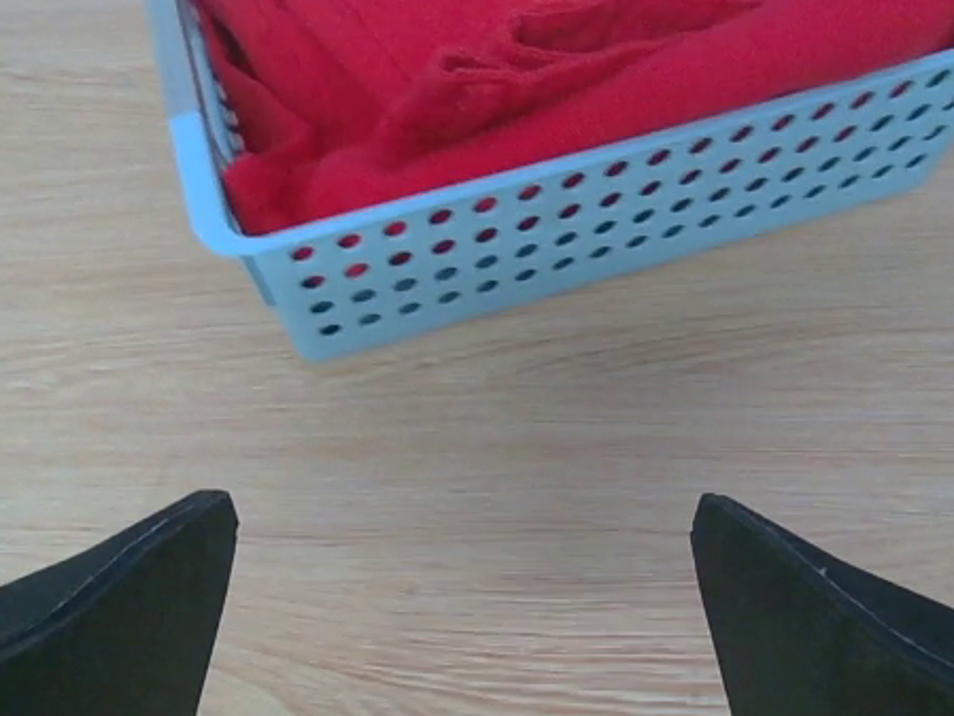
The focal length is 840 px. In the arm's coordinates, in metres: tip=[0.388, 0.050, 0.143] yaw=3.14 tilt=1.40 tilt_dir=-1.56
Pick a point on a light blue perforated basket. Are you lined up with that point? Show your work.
Light blue perforated basket: at (610, 217)
Going straight down, the gripper lands at: (508, 678)
Offset right in the picture: about 0.041 m
Offset up in the picture: about 0.145 m
Picture right, in the arm's axes = (cos(yaw), sin(yaw)) = (cos(3.14), sin(3.14)) = (-1.000, 0.002)
Picture up, in the arm's axes = (-sin(yaw), cos(yaw)) = (-0.002, -1.000)
Move = offset right * picture right + offset up * picture up = 0.041 * (-1.000, 0.002) + 0.145 * (-0.002, -1.000) = (-0.041, -0.145) m
New position = tip + move = (0.388, 0.050) + (-0.041, -0.145) = (0.347, -0.095) m
Distance to move = sqrt((-0.041)^2 + (-0.145)^2) = 0.151 m
Lined up (within 0.02 m)? 0.151 >= 0.02, so no
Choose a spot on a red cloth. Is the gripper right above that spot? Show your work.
Red cloth: at (589, 26)
Going straight down, the gripper lands at: (508, 678)
Offset right in the picture: about 0.036 m
Offset up in the picture: about 0.176 m
Picture right, in the arm's axes = (cos(yaw), sin(yaw)) = (cos(3.14), sin(3.14)) = (-1.000, 0.002)
Picture up, in the arm's axes = (-sin(yaw), cos(yaw)) = (-0.002, -1.000)
Move = offset right * picture right + offset up * picture up = 0.036 * (-1.000, 0.002) + 0.176 * (-0.002, -1.000) = (-0.036, -0.176) m
New position = tip + move = (0.388, 0.050) + (-0.036, -0.176) = (0.352, -0.126) m
Distance to move = sqrt((-0.036)^2 + (-0.176)^2) = 0.180 m
Lined up (within 0.02 m)? 0.180 >= 0.02, so no
